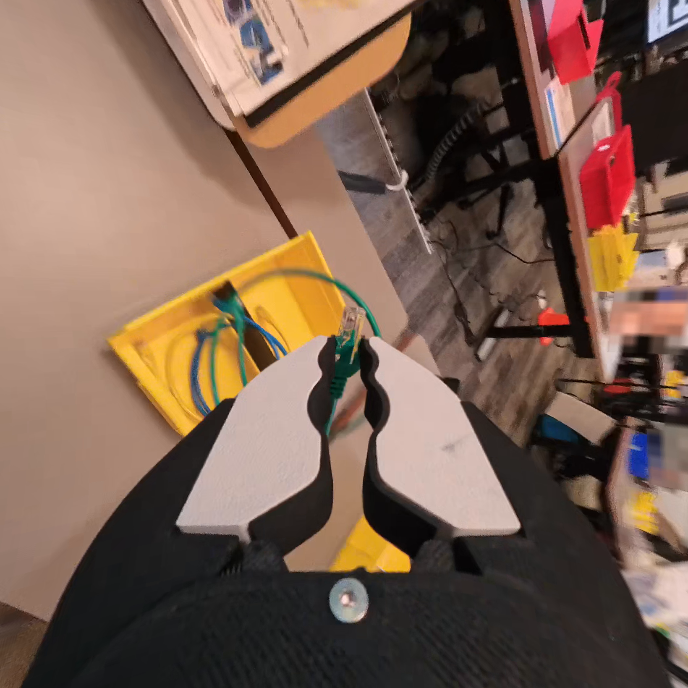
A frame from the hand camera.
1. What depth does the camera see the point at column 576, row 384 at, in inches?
roughly 152.5 in
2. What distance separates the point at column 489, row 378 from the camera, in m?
roughly 2.538 m
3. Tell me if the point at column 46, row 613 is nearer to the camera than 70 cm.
yes
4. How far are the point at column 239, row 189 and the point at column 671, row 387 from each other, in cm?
roughly 450.0 cm
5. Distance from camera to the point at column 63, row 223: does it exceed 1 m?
no
